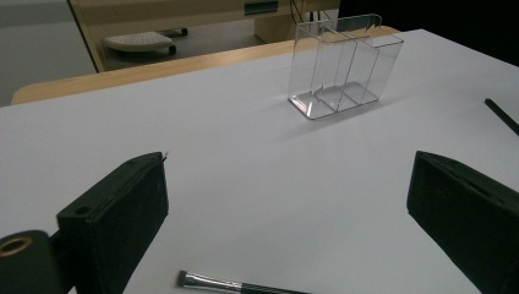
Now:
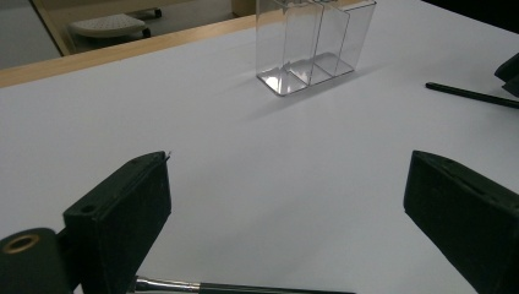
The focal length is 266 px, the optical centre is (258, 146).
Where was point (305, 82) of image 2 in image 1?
[333, 108]
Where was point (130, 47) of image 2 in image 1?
[170, 65]
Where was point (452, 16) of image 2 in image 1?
[472, 54]
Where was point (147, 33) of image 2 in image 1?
[173, 50]
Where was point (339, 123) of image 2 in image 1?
[365, 147]
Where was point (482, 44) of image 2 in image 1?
[503, 82]
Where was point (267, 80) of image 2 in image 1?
[298, 103]
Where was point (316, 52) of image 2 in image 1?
[346, 80]
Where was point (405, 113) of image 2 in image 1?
[428, 143]
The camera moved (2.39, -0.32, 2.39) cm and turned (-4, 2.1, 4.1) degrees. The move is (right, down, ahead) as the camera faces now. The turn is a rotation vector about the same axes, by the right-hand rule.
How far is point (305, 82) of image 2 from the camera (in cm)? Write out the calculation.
Match in image 1: (333, 108)
Lens distortion: small
With the camera's turn undone = (333, 108) rotated by (4, -2.1, -4.1) degrees = (320, 84)
Shift in x = 320 - 305 = 15 px
Pixels from centre = 320 - 258 = 62 px
Depth = (focal length × move right - pixels from centre × move ahead) / shift = (266 × 2.39 - 62 × 2.39) / 15 = (635.74 - 148.18) / 15 = 487.56 / 15 = 32.5 cm
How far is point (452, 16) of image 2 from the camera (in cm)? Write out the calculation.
Match in image 1: (472, 54)
Lens distortion: small
With the camera's turn undone = (472, 54) rotated by (4, -2.1, -4.1) degrees = (455, 21)
Shift in y = 21 - 16 = 5 px, too small to triangulate
Depth by eye ≈ 50.0 cm
